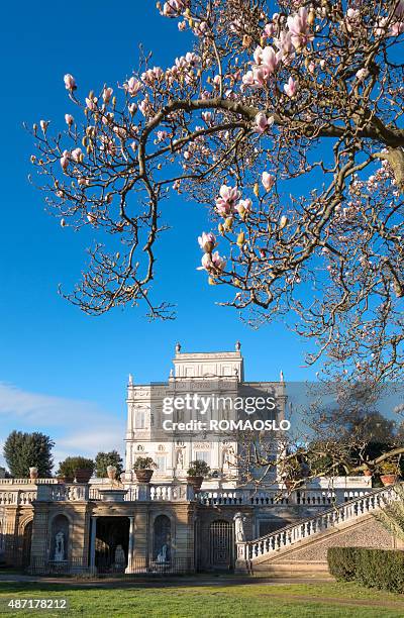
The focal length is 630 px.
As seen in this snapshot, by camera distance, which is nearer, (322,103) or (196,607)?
(322,103)

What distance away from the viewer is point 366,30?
6117 mm

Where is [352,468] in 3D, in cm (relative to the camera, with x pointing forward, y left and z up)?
(813, -194, -204)

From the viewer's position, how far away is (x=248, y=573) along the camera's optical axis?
66.7ft

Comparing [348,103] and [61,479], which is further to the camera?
[61,479]

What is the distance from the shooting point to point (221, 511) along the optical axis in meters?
23.0

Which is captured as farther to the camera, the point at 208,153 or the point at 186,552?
the point at 186,552

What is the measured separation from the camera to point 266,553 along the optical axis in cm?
2080

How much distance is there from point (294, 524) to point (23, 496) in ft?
36.1

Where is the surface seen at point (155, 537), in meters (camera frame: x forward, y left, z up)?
(21.36, 1.58, -7.71)

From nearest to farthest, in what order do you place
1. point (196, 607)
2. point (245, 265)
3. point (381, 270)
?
point (245, 265) < point (381, 270) < point (196, 607)

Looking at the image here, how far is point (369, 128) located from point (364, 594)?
12.2m

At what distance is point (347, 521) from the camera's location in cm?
2128

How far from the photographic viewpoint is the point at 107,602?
40.8ft

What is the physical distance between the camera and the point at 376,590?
15.6 meters

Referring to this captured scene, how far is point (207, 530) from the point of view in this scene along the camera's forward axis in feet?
75.0

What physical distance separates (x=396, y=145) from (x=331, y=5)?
5.01 ft

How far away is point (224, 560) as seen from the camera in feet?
73.5

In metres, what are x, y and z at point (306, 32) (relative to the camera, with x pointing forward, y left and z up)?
(5.11, -0.84, 2.23)

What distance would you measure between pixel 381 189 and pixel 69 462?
131 ft

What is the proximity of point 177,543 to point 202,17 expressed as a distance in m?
17.5

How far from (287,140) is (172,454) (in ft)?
246

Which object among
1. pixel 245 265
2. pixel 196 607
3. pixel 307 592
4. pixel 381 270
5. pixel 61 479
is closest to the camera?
pixel 245 265
